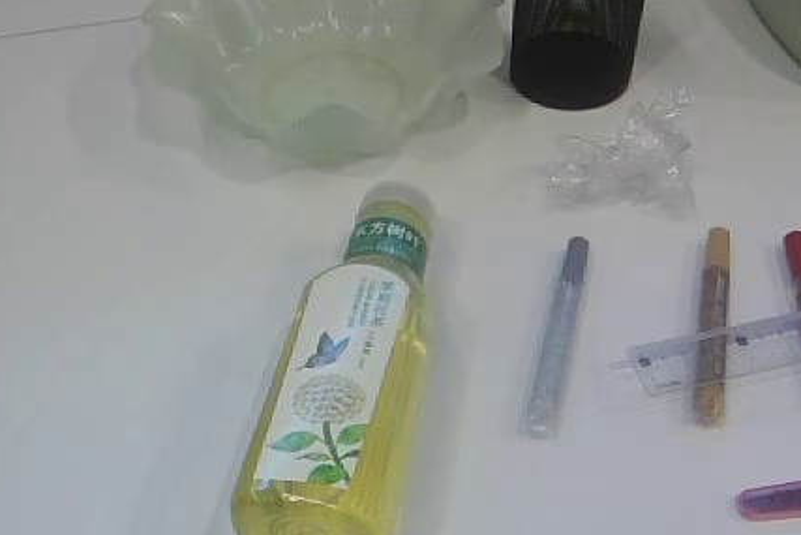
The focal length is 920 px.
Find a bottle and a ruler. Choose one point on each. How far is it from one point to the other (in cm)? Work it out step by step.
Bottle: at (316, 509), depth ≈ 34.7 cm
Ruler: at (760, 346), depth ≈ 45.7 cm
Difference across the image ≈ 21.7 cm
Depth difference = 45.7 - 34.7 = 11.0 cm
Straight-line distance = √(difference across the image² + depth difference²) = √(21.7² + 11.0²) = 24.3 cm
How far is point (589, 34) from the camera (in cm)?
55.4
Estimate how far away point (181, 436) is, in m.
0.438
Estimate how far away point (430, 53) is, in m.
0.602
